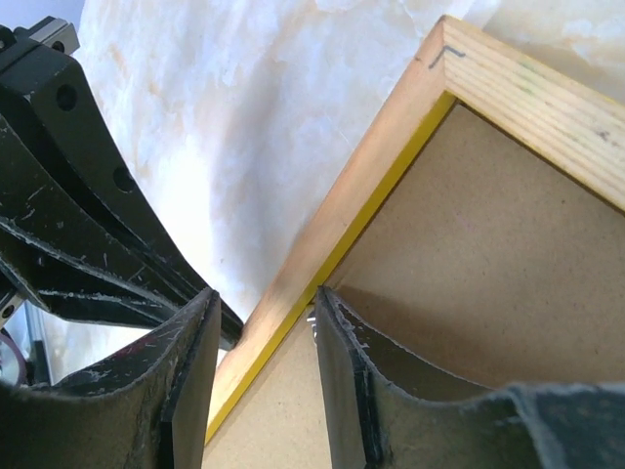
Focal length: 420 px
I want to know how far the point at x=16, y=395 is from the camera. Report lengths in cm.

3.4 cm

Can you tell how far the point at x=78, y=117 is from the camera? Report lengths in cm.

12.5 cm

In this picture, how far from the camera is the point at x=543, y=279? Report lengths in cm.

10.7 cm

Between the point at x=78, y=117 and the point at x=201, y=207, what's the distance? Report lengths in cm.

11.5 cm

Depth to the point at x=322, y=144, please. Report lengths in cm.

16.9 cm

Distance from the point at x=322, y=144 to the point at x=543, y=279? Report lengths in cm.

9.4 cm

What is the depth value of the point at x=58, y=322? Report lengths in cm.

47.9 cm

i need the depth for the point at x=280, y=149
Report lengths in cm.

18.8 cm

